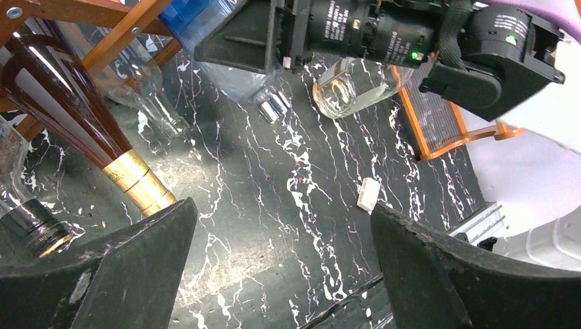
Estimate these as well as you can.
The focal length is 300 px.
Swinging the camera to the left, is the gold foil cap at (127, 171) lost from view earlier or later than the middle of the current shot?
later
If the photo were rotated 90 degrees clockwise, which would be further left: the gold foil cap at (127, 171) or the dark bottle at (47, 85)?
the gold foil cap
